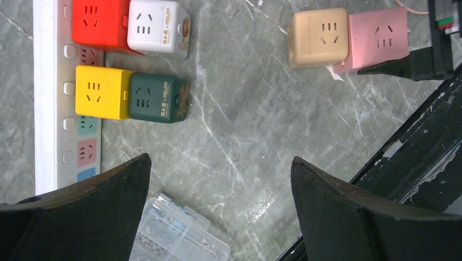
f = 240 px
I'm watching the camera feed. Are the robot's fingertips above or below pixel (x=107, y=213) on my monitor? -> above
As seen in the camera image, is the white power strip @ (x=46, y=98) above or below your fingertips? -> above
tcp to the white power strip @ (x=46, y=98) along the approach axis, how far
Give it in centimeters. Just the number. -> 11.2
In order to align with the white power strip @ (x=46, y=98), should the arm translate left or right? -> left
